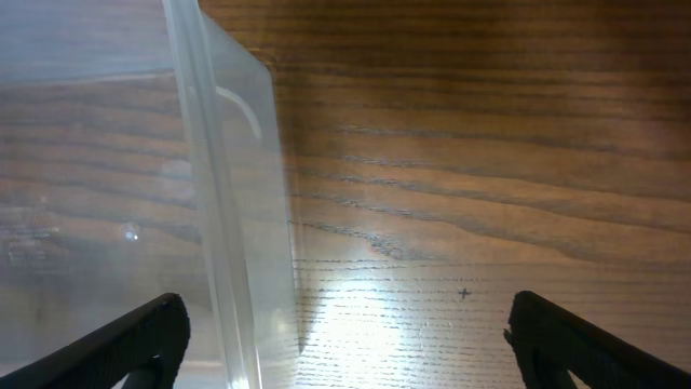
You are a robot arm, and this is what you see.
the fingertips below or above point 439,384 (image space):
Above
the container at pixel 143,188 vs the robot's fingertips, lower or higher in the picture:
Higher
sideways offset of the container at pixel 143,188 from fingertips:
Left by 107 mm
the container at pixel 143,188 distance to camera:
185 mm
